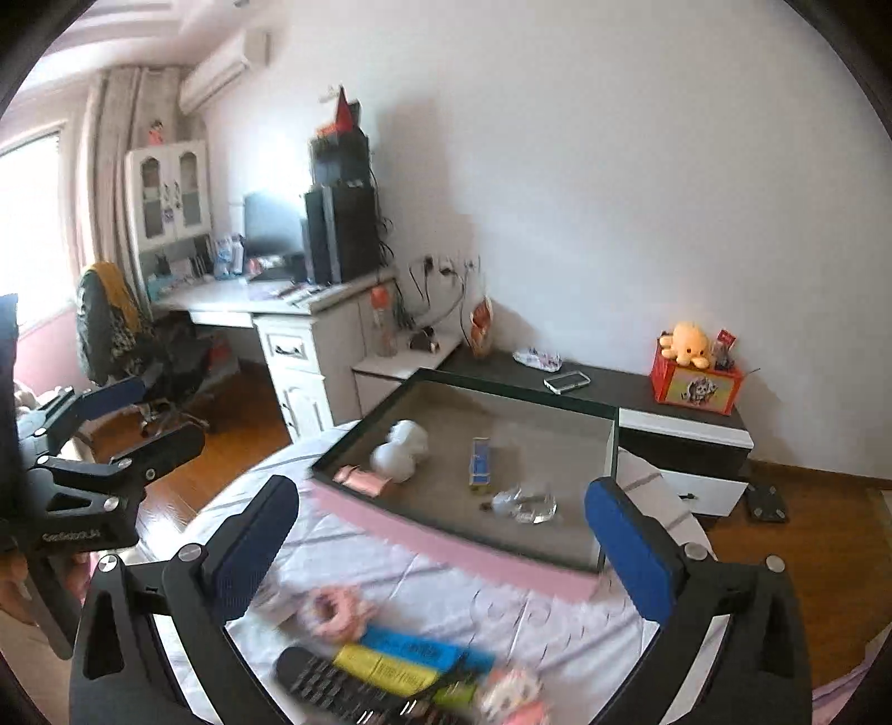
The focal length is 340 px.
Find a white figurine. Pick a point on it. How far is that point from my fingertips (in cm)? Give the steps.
Where the fingertips would meet: pixel (441, 476), depth ≈ 12.9 cm
White figurine: pixel (399, 452), depth ≈ 35.1 cm
Ahead = object depth − fingertip depth = 35.1 − 12.9 = 22.2 cm
Right of the fingertips ≈ -4.2 cm
Down from the fingertips ≈ 3.7 cm
Distance = √(ahead² + right² + down²) = √(22.2² + (-4.2)² + 3.7²) = 22.9 cm
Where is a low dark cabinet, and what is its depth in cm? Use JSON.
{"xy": [669, 413], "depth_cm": 94.3}
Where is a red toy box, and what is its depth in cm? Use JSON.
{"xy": [697, 382], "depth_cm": 90.5}
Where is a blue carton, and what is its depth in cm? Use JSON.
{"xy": [481, 463], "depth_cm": 36.5}
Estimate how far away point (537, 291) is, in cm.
121.6
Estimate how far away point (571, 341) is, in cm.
124.9
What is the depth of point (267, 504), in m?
0.086
